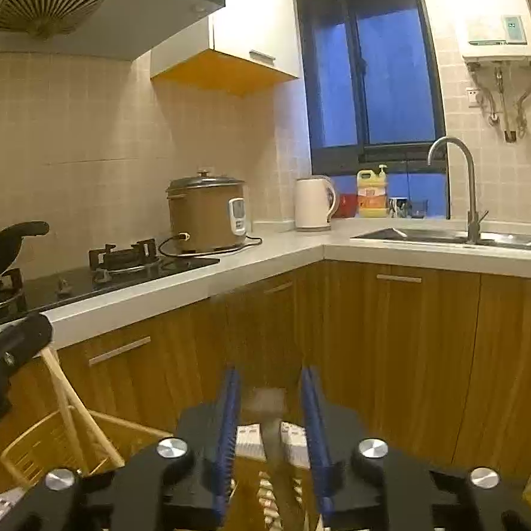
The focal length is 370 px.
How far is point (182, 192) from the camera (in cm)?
113.9
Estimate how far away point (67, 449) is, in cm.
21.3
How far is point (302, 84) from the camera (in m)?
1.691
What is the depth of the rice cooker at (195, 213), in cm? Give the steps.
True size ~ 25.8 cm
Edges: (169, 216), (245, 208)
Size in the image = sqrt((245 - 169)**2 + (216 - 208)**2) = 76 px
Depth = focal length * true size / size in the image = 370 * 25.8 / 76 = 125.6 cm
